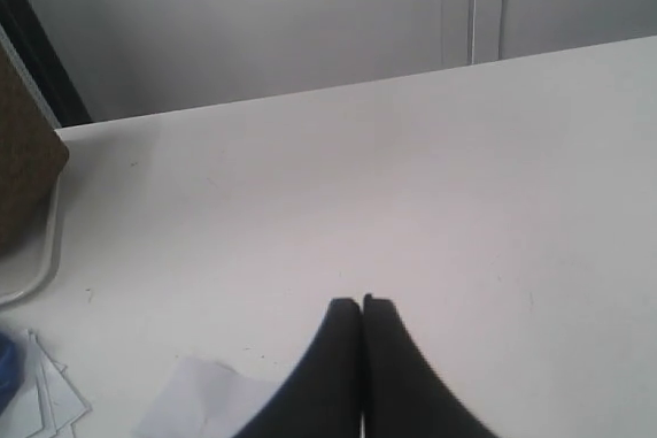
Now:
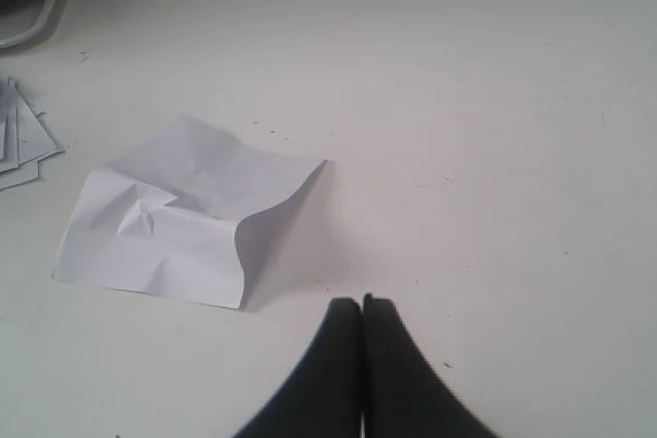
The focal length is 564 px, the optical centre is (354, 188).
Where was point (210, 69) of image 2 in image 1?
[200, 292]
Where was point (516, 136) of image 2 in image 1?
[462, 330]
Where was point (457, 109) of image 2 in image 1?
[412, 306]
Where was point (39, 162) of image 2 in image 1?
[72, 425]
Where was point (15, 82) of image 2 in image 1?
[35, 335]
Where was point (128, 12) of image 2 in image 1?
[118, 233]
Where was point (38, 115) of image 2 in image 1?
[62, 371]
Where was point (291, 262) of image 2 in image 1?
out of view
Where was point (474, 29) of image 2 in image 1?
[417, 209]
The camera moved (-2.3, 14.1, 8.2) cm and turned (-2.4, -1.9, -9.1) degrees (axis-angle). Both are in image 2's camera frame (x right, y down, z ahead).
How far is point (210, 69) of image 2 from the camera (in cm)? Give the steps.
In image 1: (200, 292)
Lens distortion: small
Corrected for the turn = (200, 292) rotated by (2.4, 1.9, 9.1) degrees = (208, 243)
Disparity in y = 243 - 69 = 174 px
Pixels from centre = 243 - 188 = 55 px
Depth = (focal length * move down - pixels from centre * move ahead) / disparity = (564 * 14.1 - 55 * 8.2) / 174 = (7952.4 - 451) / 174 = 7501.4 / 174 = 43.1 cm
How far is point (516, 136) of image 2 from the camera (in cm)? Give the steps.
In image 1: (462, 330)
Lens distortion: small
Corrected for the turn = (462, 330) rotated by (2.4, 1.9, 9.1) degrees = (458, 323)
Disparity in y = 323 - 136 = 187 px
Pixels from centre = 323 - 188 = 135 px
Depth = (focal length * move down - pixels from centre * move ahead) / disparity = (564 * 14.1 - 135 * 8.2) / 187 = (7952.4 - 1107) / 187 = 6845.4 / 187 = 36.6 cm
